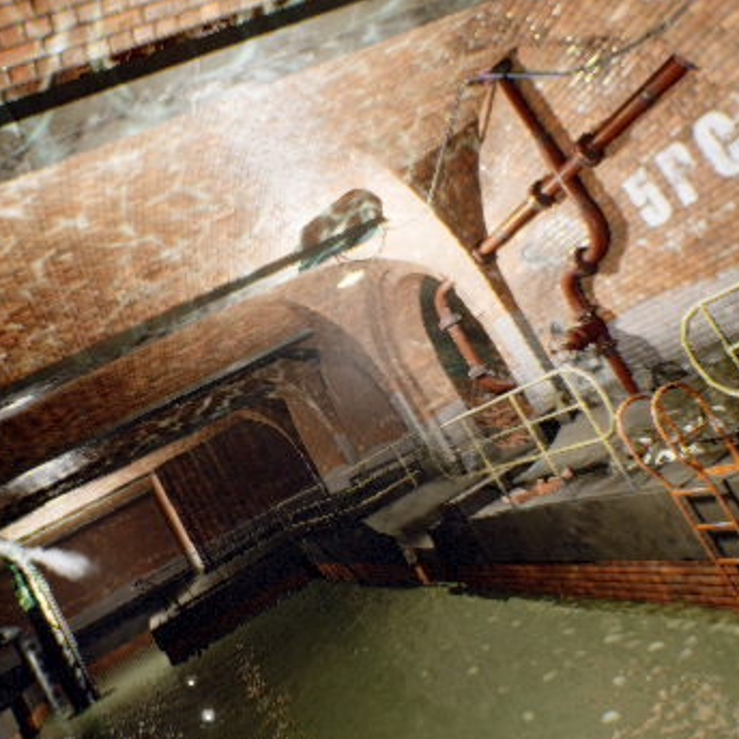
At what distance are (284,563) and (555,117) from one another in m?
15.9

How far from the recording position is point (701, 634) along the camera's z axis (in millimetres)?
6827

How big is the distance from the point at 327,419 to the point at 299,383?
1.40 metres

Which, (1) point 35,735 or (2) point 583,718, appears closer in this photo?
(2) point 583,718

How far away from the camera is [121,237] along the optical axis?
7105 millimetres

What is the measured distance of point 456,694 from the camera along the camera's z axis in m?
14.2

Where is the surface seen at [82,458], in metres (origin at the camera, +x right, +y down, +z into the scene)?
(-7.13, 2.21, 16.17)

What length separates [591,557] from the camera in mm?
7660

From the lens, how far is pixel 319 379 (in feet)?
64.2

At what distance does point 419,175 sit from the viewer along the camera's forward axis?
961 centimetres

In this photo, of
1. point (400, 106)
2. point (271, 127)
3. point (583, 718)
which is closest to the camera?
point (271, 127)

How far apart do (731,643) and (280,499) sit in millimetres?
18336

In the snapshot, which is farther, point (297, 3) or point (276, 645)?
point (276, 645)

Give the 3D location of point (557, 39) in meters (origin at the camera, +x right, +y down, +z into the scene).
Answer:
(2.00, -3.62, 8.03)

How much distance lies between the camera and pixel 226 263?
894cm

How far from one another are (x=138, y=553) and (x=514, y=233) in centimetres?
2660

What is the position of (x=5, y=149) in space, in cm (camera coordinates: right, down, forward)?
(-230, -138, 411)

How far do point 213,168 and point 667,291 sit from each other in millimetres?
5256

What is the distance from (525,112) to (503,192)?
1.32 m

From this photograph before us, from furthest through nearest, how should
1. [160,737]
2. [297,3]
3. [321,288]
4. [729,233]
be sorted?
[160,737] → [321,288] → [729,233] → [297,3]

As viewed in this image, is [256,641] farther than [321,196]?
Yes

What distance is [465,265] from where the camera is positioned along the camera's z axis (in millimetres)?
10720

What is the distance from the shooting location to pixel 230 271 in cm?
917
